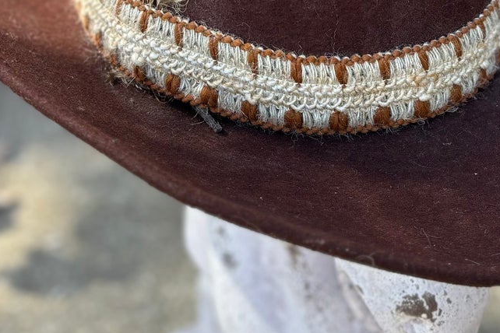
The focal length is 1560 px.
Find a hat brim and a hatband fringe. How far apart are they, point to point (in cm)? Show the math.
Hat brim: pixel (409, 180), depth: about 62.1 cm
Hatband fringe: pixel (286, 75), depth: about 62.4 cm
Difference in the image plane: about 6.4 cm
Depth difference = 62.4 - 62.1 = 0.3 cm
Total distance = sqrt(difference in the image plane^2 + depth difference^2) = sqrt(6.4^2 + 0.3^2) = 6.4 cm
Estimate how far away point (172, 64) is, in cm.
63.0
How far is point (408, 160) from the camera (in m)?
0.63
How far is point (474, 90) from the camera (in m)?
0.67
